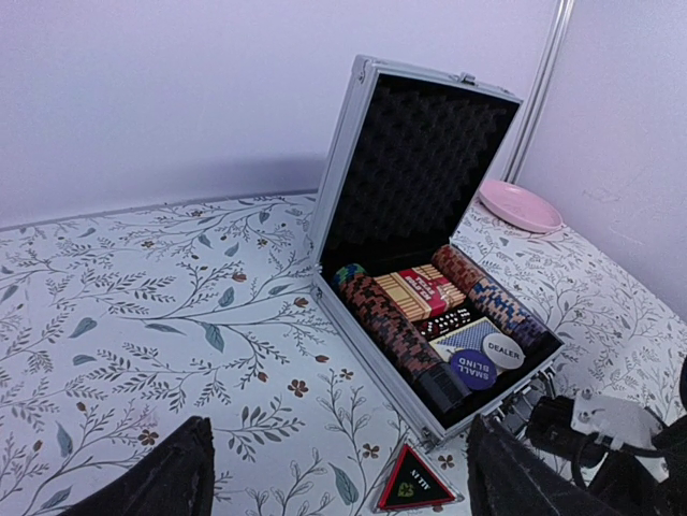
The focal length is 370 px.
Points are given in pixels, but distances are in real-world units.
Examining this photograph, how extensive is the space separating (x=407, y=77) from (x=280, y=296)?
0.242 meters

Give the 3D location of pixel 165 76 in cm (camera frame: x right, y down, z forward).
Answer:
(-22.8, -23.0, 40.4)

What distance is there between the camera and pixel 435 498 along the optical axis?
21.9 centimetres

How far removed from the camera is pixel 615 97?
60.0 cm

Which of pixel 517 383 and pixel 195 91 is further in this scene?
pixel 195 91

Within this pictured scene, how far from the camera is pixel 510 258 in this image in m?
0.538

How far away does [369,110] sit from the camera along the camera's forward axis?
0.266 m

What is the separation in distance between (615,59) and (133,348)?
98.7 centimetres

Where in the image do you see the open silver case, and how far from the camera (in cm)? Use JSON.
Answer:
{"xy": [424, 183], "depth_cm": 37.8}

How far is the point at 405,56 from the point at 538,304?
1.465ft

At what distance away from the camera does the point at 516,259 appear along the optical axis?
0.538 metres

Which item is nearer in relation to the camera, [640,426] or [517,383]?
[640,426]

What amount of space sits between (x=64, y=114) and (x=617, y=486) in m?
0.650

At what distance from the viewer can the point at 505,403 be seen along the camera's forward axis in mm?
294

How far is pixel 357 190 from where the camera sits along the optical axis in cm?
32.6

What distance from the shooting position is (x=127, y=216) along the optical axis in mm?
436

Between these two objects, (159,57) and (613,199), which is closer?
(159,57)

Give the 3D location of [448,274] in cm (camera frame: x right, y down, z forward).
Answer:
(12.7, 2.5, 41.7)
